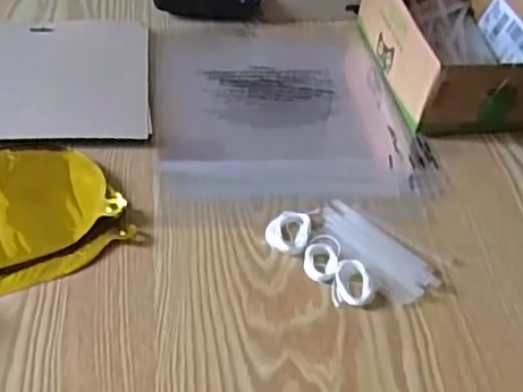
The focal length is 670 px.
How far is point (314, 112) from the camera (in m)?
0.590
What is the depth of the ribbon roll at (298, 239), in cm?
47.4
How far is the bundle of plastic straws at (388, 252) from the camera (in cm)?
47.2
